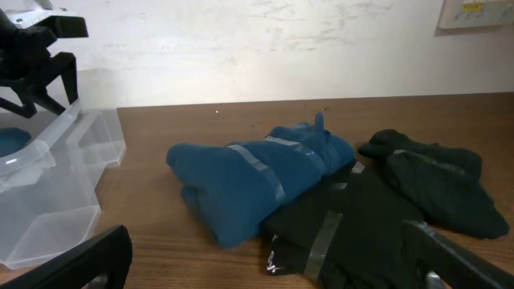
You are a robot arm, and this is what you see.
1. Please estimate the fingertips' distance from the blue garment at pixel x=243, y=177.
About 16.9 cm straight-line.
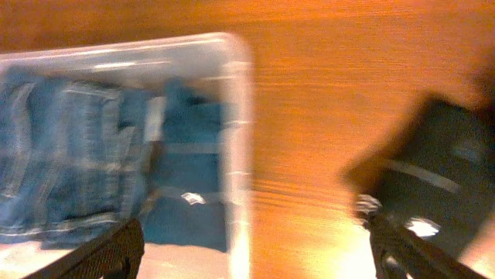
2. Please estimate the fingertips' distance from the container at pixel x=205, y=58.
About 24.5 cm straight-line.
